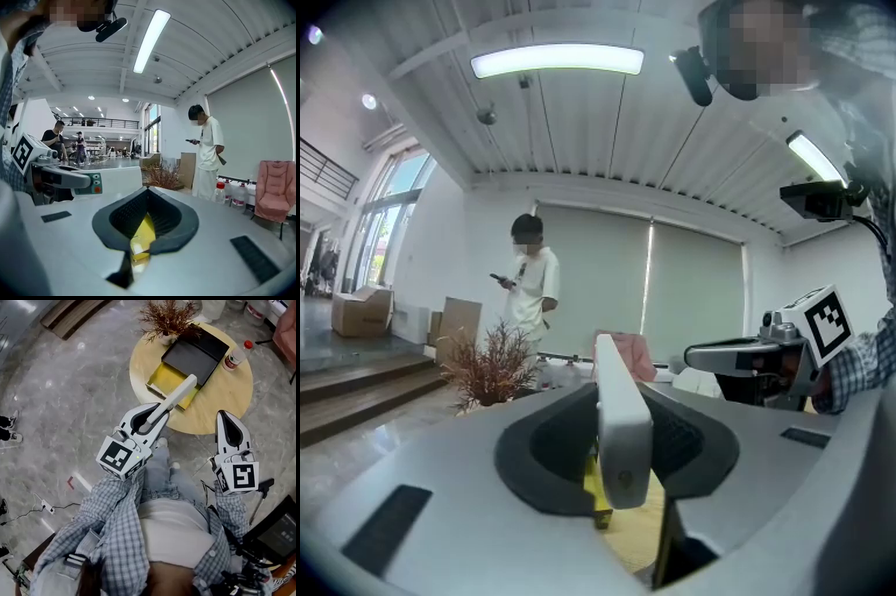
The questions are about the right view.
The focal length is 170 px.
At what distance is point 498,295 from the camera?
2100mm

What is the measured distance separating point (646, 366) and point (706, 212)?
2358mm

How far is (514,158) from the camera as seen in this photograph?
1.92 meters

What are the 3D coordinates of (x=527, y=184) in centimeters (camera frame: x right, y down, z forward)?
(-101.2, -158.5, 216.9)

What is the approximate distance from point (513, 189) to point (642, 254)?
82.72 inches

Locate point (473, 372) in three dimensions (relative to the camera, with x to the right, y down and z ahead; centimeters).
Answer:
(-27.5, 16.3, 33.3)

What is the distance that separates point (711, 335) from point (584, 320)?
1864 millimetres

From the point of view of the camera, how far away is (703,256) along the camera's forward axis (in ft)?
7.80

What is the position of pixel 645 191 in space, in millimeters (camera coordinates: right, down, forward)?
(633, -1497, 2184)

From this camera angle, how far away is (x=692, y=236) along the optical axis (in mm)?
2410

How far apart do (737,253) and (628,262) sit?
1.94 metres

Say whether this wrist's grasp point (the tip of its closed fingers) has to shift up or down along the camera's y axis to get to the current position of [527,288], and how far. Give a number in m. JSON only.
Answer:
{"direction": "up", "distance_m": 0.123}

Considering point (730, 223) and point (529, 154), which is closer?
point (529, 154)

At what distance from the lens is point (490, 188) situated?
7.215 feet

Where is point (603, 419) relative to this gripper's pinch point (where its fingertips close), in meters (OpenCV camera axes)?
(-0.017, 0.004, -0.034)

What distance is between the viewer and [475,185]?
7.089 ft

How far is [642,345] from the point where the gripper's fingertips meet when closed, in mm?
2041

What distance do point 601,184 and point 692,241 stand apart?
1581mm

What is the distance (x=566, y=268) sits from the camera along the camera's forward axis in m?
2.34

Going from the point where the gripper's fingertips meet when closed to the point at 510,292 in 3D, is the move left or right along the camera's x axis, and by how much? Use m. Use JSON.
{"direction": "left", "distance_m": 0.647}

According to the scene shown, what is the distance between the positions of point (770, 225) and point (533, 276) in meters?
3.70

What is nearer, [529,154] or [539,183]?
[529,154]

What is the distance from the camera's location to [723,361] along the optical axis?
0.446ft

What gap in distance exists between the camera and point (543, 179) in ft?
7.13
